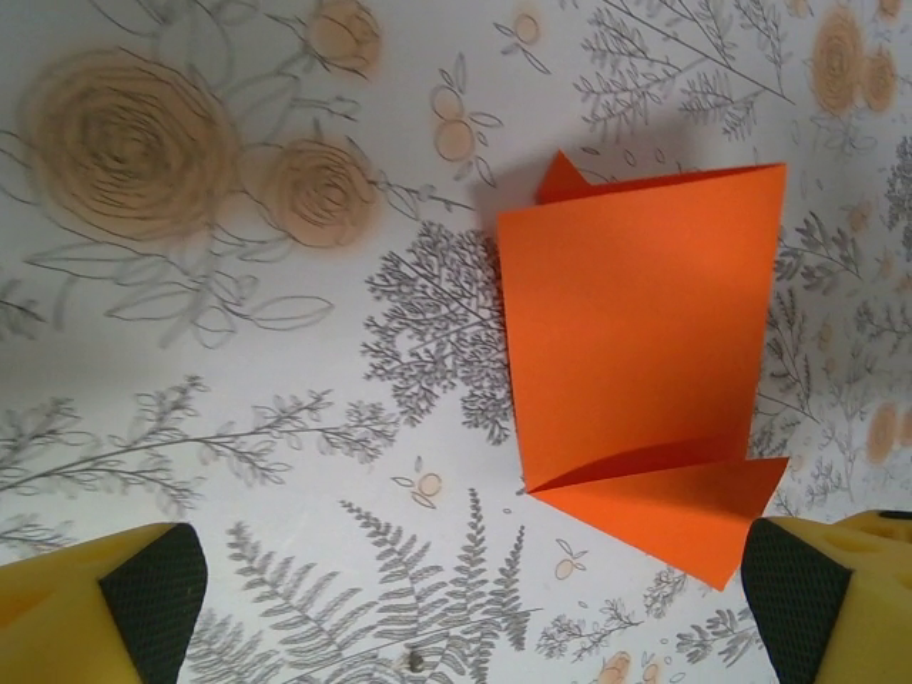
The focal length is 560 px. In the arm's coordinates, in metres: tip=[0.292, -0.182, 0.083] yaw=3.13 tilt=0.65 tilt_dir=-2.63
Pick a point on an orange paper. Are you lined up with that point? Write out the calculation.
Orange paper: pixel (637, 281)
Where the gripper would land if lowered vertically: (330, 439)
Error right in the image ~ 0.097 m
Error up in the image ~ 0.040 m
Image right, in the arm's axes = (cos(yaw), sin(yaw)) = (cos(3.13), sin(3.13)) = (-1.000, 0.012)
Image up, in the arm's axes = (-sin(yaw), cos(yaw)) = (-0.012, -1.000)
Move = error right * image right + error up * image up = 0.097 * (-1.000, 0.012) + 0.040 * (-0.012, -1.000) = (-0.097, -0.039) m
Goal = tip + move = (0.292, -0.182) + (-0.097, -0.039) = (0.195, -0.221) m
Length of the move = sqrt((-0.097)**2 + (-0.039)**2) = 0.105 m
Lined up (within 0.02 m)? 0.105 >= 0.02, so no
